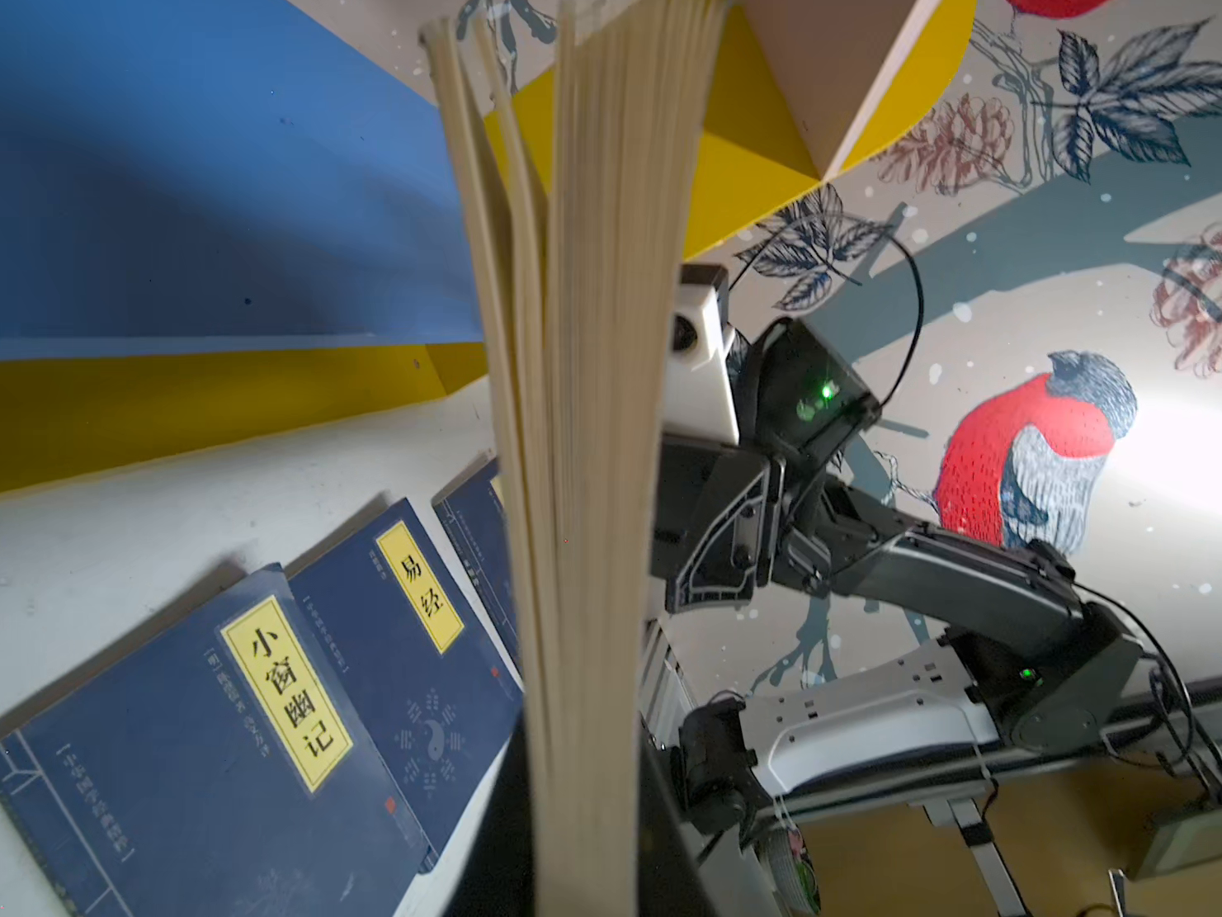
The actual length of the yellow label at pixel (258, 636) is close to 92mm.
